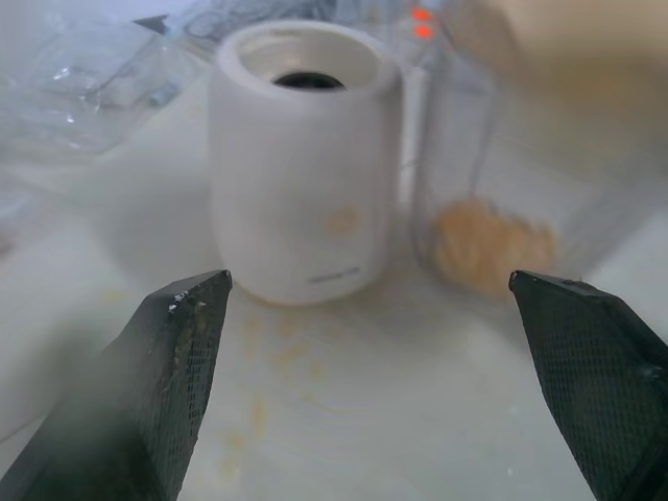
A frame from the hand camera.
The spot at x=157, y=58 is how far from the camera? Tell me briefly.
0.443 metres or so.
Can you measure the spot at x=539, y=295 to the spot at x=159, y=124? Tell me briefly.
Somewhere around 0.419 metres.
Under 0.2 metres from the camera, the spot at x=159, y=124?
no
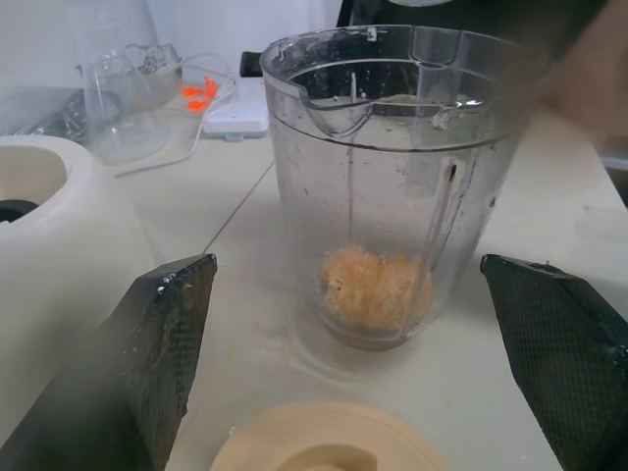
The spot at x=312, y=335 is how far from the camera? Tell me briefly.
0.268 metres or so.
Can you measure the spot at x=299, y=443 to the spot at x=204, y=292? Tell me briefly.
Somewhere around 0.136 metres.
Under 0.1 metres from the camera, the spot at x=143, y=351?
yes
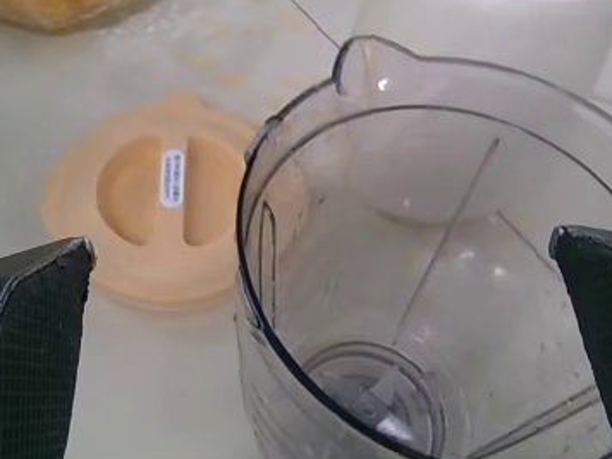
The spot at x=128, y=55 is how far from the camera? Tell me briefly.
0.426 metres or so.
Can you measure the spot at x=128, y=55 to the spot at x=215, y=42? Tell me briefly.
Somewhere around 0.059 metres.
Under 0.6 metres from the camera, the spot at x=119, y=217?
yes
